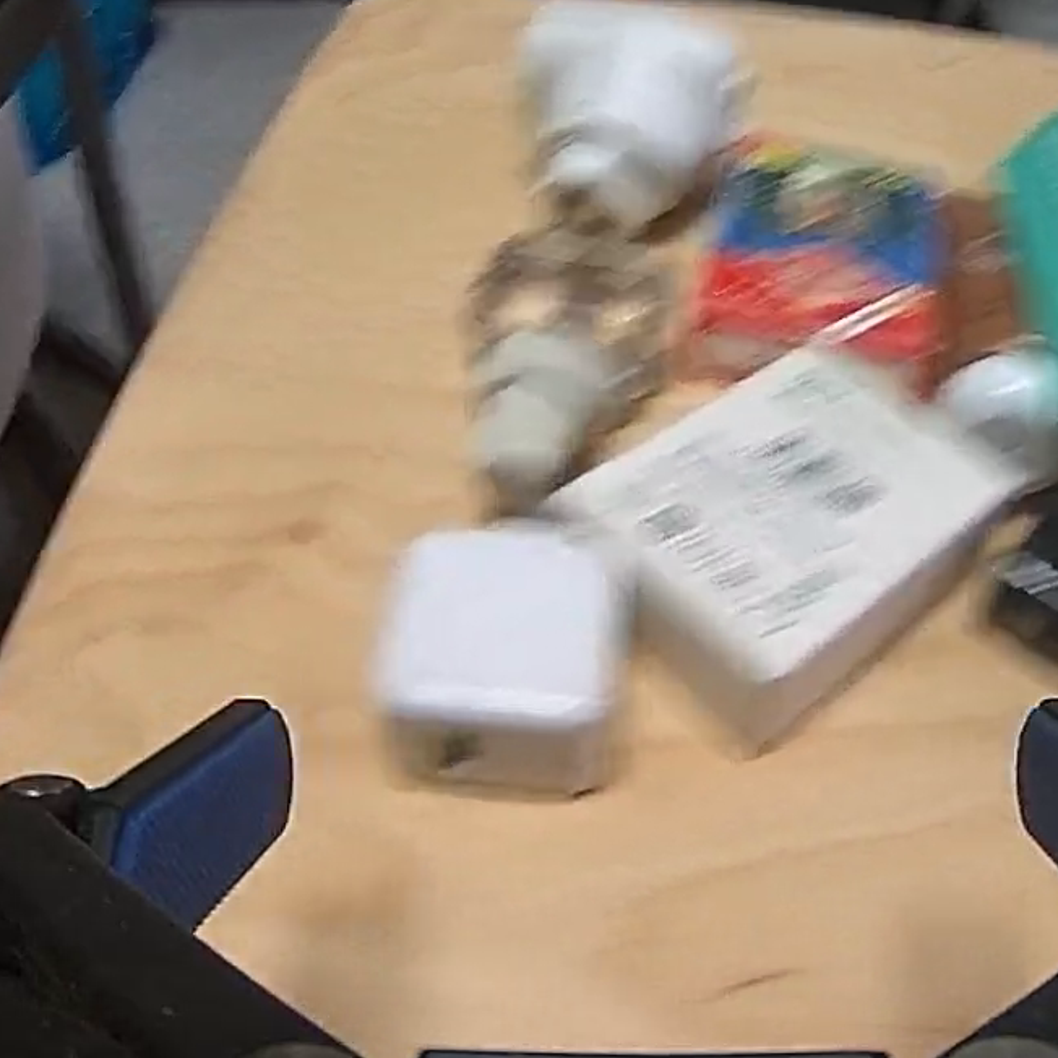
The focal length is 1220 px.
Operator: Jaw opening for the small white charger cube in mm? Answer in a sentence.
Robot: The small white charger cube is roughly 44 mm across.
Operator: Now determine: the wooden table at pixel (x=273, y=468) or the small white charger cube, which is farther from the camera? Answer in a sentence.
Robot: Between the wooden table and the small white charger cube, the one lying at greater depth is the wooden table.
